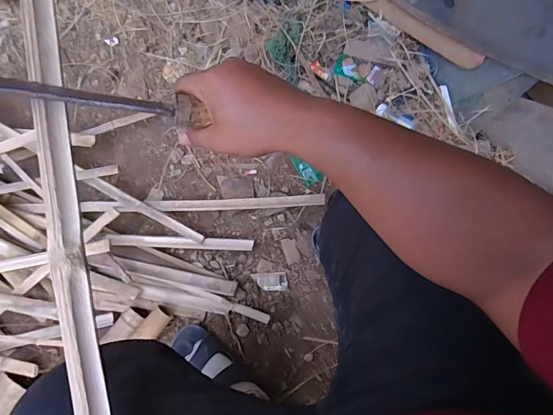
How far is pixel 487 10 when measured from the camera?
645mm

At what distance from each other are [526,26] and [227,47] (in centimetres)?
67.2

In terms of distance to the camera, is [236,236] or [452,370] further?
[236,236]

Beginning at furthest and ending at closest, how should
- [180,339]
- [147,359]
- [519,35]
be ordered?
1. [180,339]
2. [519,35]
3. [147,359]

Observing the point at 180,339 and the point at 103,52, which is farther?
the point at 103,52

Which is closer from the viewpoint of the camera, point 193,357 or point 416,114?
point 193,357

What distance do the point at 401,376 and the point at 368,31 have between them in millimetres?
828

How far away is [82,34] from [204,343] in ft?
2.882

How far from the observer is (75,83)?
103.8 centimetres

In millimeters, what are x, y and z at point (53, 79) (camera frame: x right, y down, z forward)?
(-185, -109, 340)

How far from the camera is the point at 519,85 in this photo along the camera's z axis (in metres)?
0.693

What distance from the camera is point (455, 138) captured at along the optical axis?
81.8cm

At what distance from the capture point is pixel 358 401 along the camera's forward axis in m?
0.372

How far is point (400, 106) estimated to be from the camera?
0.847m

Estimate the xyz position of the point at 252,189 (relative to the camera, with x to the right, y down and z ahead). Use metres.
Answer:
(-0.050, -0.041, 0.859)

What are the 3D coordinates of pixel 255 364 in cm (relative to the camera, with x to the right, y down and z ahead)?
(-3.5, 29.8, 75.0)

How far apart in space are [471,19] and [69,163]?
72.4cm

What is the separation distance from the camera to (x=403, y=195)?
0.288 metres

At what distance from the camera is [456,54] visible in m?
0.772

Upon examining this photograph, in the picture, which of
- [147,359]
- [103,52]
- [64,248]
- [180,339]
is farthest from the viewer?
[103,52]

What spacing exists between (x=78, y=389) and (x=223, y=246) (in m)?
0.487

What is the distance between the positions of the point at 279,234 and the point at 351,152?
54.1 centimetres

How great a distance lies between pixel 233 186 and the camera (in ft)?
2.847
